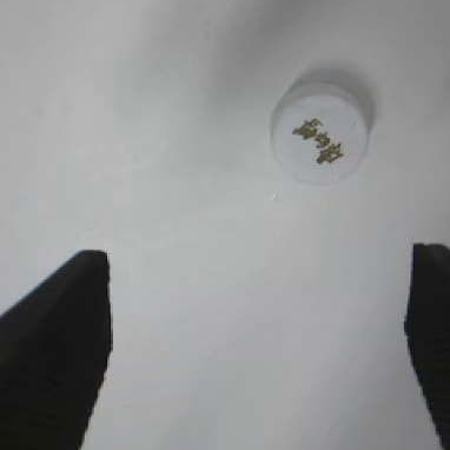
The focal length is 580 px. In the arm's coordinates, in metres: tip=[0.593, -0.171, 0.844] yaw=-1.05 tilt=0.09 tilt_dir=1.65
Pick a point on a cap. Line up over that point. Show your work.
Cap: pixel (321, 133)
Going straight down, the gripper lands at: (273, 175)
Gap right in the picture ≈ 0.014 m
Gap up in the picture ≈ 0.018 m
Picture right, in the arm's axes = (cos(yaw), sin(yaw)) = (cos(-1.05), sin(-1.05)) = (0.498, -0.867)
Picture up, in the arm's axes = (-sin(yaw), cos(yaw)) = (0.867, 0.498)
Move = gap right × picture right + gap up × picture up = 0.014 × (0.498, -0.867) + 0.018 × (0.867, 0.498) = (0.023, -0.003) m
Goal = tip + move = (0.593, -0.171) + (0.023, -0.003) = (0.616, -0.174) m
Length of the move = √(0.023² + (-0.003)²) = 0.023 m
Lined up to begin with (within 0.02 m)? 0.023 ≥ 0.02, so no
